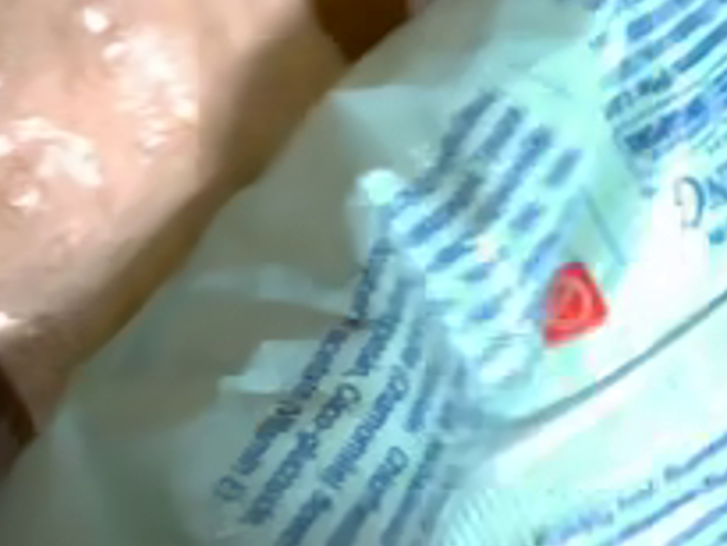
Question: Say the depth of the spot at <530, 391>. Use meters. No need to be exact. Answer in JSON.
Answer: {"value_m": 0.09}

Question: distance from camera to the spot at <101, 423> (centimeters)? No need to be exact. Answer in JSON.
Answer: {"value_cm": 7}

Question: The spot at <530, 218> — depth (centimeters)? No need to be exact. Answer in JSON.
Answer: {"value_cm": 9}

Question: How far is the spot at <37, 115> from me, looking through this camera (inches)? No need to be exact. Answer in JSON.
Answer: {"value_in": 3}

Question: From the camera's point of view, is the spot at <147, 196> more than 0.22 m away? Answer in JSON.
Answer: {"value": false}

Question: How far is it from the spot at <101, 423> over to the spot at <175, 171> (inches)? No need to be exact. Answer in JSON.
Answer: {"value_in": 1}

